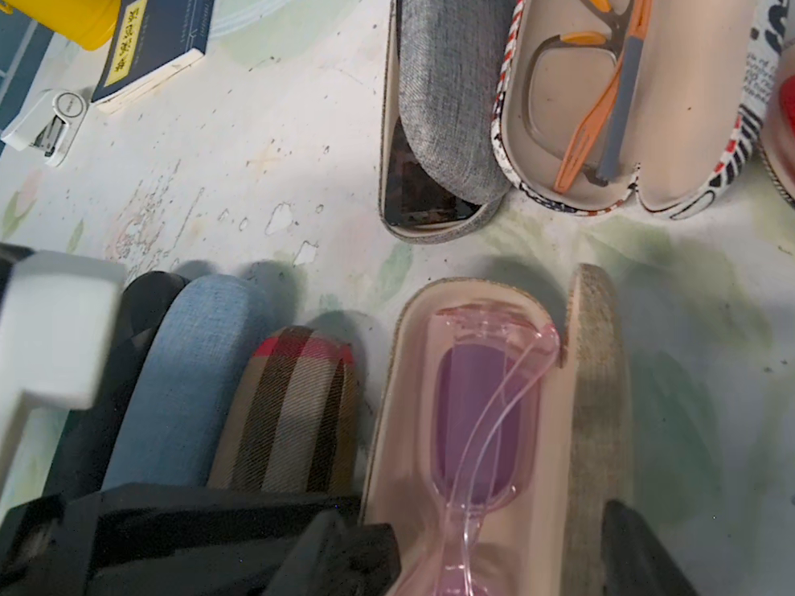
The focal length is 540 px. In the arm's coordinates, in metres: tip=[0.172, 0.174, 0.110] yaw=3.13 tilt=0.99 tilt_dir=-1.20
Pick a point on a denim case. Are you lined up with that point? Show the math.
Denim case: pixel (194, 374)
Going straight down, the gripper lands at: (558, 520)
Gap right in the picture ≈ -0.190 m
Gap up in the picture ≈ 0.049 m
Picture right, in the arm's axes = (cos(yaw), sin(yaw)) = (cos(3.13), sin(3.13)) = (-1.000, 0.012)
Picture up, in the arm's axes = (-sin(yaw), cos(yaw)) = (-0.012, -1.000)
Move = gap right · picture right + gap up · picture up = -0.190 · (-1.000, 0.012) + 0.049 · (-0.012, -1.000) = (0.189, -0.051) m
Goal = tip + move = (0.172, 0.174) + (0.189, -0.051) = (0.361, 0.123) m
Length of the move = √(0.189² + (-0.051)²) = 0.196 m
Lined up (within 0.02 m)? 0.196 ≥ 0.02, so no
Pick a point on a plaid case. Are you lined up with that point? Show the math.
Plaid case: pixel (294, 409)
Going straight down, the gripper lands at: (558, 520)
Gap right in the picture ≈ -0.124 m
Gap up in the picture ≈ 0.032 m
Picture right, in the arm's axes = (cos(yaw), sin(yaw)) = (cos(3.13), sin(3.13)) = (-1.000, 0.012)
Picture up, in the arm's axes = (-sin(yaw), cos(yaw)) = (-0.012, -1.000)
Move = gap right · picture right + gap up · picture up = -0.124 · (-1.000, 0.012) + 0.032 · (-0.012, -1.000) = (0.124, -0.033) m
Goal = tip + move = (0.172, 0.174) + (0.124, -0.033) = (0.296, 0.141) m
Length of the move = √(0.124² + (-0.033)²) = 0.128 m
Lined up (within 0.02 m)? 0.128 ≥ 0.02, so no
